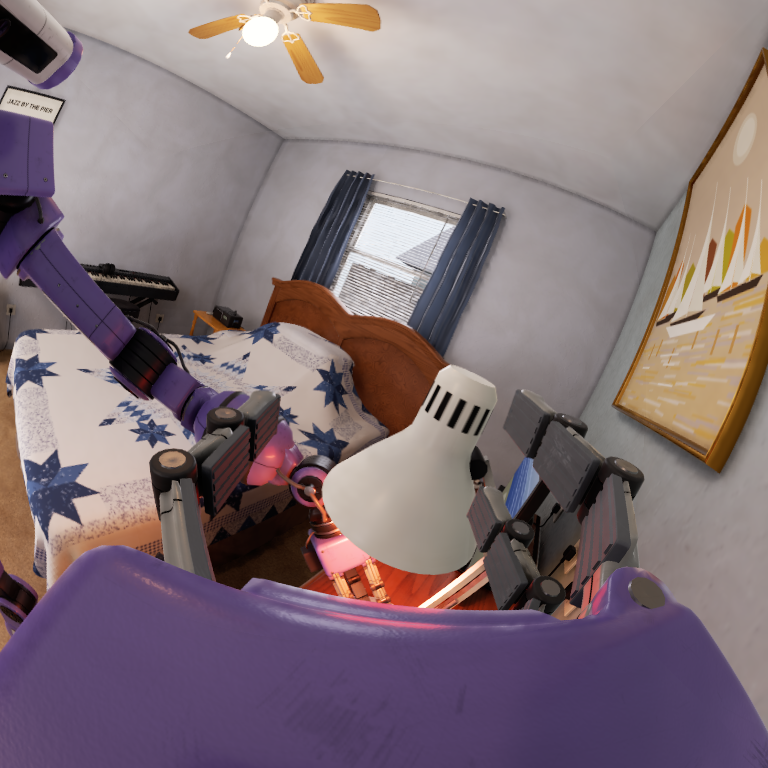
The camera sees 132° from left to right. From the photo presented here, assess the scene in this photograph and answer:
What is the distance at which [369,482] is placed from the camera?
0.295 meters

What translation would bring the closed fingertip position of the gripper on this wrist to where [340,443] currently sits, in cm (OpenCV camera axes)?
(-21.2, 26.0, 144.7)

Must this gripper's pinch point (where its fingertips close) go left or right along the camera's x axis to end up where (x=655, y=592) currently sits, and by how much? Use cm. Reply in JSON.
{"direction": "right", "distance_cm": 4.1}

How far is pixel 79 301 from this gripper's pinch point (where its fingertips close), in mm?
473

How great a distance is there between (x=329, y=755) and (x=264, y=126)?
12.045ft

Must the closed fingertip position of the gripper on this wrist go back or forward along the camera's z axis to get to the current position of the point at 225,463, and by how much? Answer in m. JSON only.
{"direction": "back", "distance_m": 0.050}

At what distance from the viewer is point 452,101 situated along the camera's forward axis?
1.293 meters

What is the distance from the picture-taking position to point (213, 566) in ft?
3.570

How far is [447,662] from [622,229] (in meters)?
2.288

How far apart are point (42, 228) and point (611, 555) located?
0.581 metres

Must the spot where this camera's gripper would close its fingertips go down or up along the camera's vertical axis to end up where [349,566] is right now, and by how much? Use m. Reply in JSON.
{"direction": "down", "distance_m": 0.240}

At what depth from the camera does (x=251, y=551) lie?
1.373 meters

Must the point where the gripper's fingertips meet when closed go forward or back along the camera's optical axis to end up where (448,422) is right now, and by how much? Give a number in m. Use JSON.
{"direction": "forward", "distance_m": 0.143}

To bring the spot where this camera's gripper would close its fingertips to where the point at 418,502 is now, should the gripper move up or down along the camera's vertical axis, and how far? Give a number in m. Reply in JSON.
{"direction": "down", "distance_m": 0.074}

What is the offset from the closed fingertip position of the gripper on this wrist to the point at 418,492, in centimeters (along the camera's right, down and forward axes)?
(2.9, 6.6, 13.6)

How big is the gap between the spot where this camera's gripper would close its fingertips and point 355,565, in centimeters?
38.6

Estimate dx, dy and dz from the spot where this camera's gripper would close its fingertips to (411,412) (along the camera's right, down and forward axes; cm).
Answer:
(17.0, 14.9, 192.8)

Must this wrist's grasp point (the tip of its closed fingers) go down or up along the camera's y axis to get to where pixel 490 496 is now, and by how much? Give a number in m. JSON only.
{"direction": "down", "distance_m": 0.027}

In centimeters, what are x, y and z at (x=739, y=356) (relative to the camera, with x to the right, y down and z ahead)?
(60.4, -4.7, 33.3)

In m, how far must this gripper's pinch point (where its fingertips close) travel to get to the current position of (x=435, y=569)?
0.189
